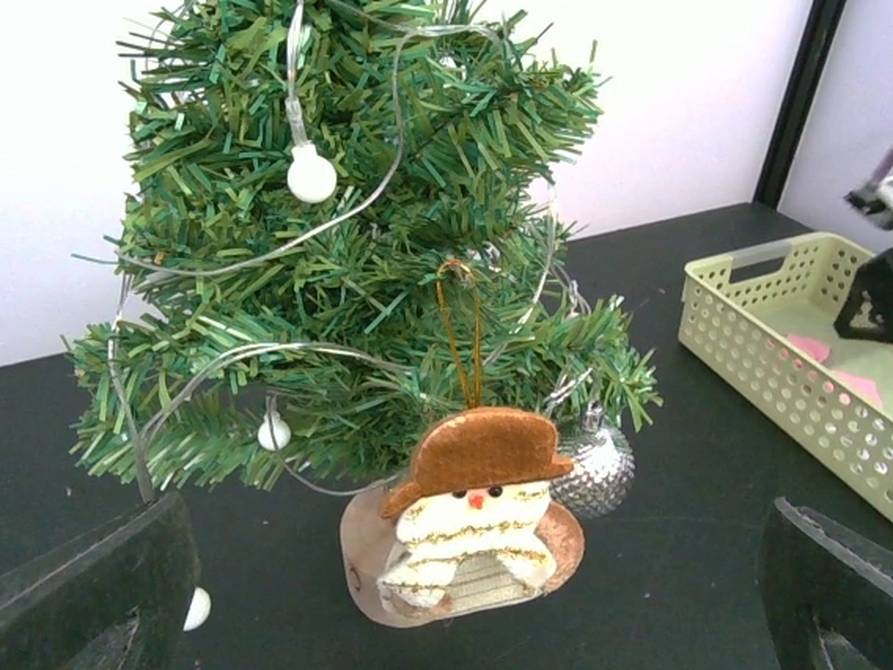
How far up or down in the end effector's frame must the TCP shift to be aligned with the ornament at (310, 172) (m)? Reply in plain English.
The gripper should go 0.031 metres up.
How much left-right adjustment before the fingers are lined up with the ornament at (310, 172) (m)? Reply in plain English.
Just about 0.054 metres to the left.
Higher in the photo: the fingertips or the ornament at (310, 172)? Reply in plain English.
In the photo, the ornament at (310, 172) appears higher than the fingertips.
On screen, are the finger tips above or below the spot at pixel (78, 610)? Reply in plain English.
The finger tips appear above the spot at pixel (78, 610) in the image.
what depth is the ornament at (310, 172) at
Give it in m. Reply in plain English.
It's about 0.192 metres away.
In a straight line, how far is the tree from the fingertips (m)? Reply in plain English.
0.134 metres in a straight line.
